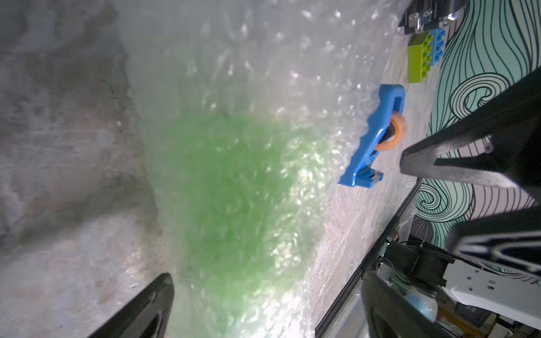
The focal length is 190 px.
- camera range to the surface at (96,46): 8.4 cm
- depth of the surface at (161,259): 13.0 cm
- Euclidean distance the surface at (161,259) to the surface at (95,176): 6.6 cm
- direct distance the surface at (71,104)–the surface at (449,219): 89.9 cm
- which nearer the surface at (402,46) vs the surface at (95,176): the surface at (95,176)
- the surface at (450,277) z-depth: 36.8 cm
- farther item, the surface at (71,104) vs the surface at (449,219): the surface at (449,219)
- dist the surface at (96,46) to the surface at (450,277): 57.5 cm
